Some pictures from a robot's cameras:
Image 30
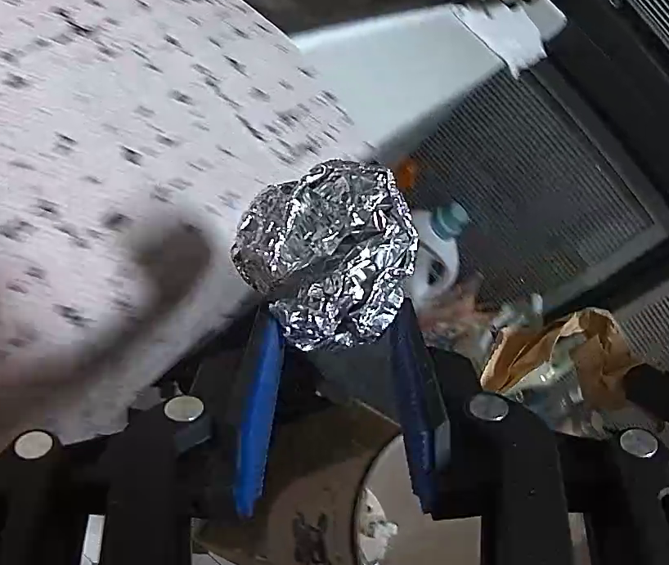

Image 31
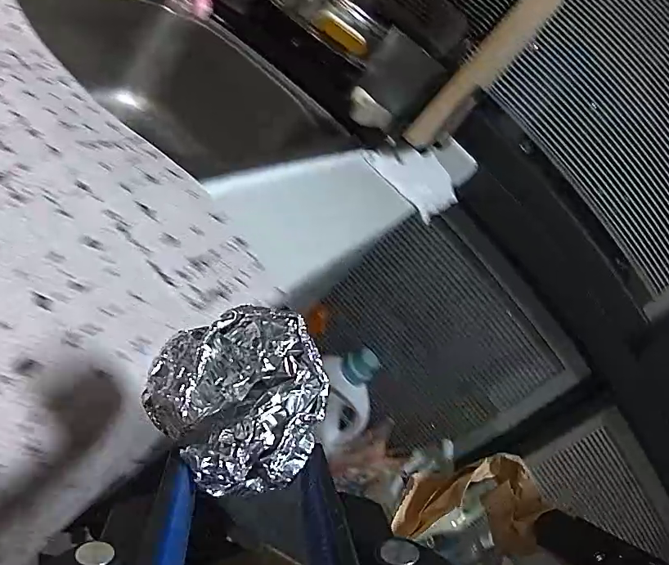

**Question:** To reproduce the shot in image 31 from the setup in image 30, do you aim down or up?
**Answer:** Up

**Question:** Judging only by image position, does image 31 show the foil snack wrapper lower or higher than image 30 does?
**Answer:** Lower

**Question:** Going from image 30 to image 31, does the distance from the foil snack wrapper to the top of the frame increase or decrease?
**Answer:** Increase

